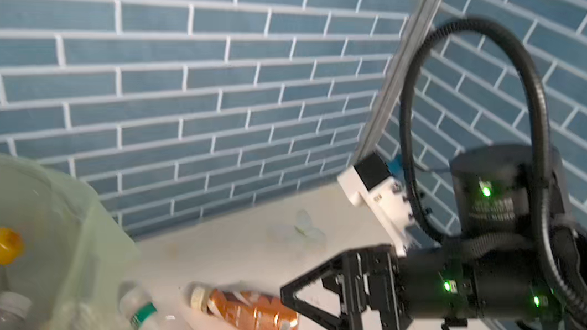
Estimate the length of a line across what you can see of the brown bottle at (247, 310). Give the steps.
Physical size ~ 16.8 cm
Endpoints: (191, 294), (298, 326)
Size in the image = sqrt((298 - 191)**2 + (326 - 294)**2) = 112 px
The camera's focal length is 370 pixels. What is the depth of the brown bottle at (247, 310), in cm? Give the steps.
Depth = focal length * physical size / size in the image = 370 * 16.8 / 112 = 55.5 cm
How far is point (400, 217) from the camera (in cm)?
34.7
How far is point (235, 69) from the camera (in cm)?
59.1
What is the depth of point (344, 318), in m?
0.290
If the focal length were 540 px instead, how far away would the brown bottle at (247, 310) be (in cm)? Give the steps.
Depth = focal length * physical size / size in the image = 540 * 16.8 / 112 = 81.0 cm
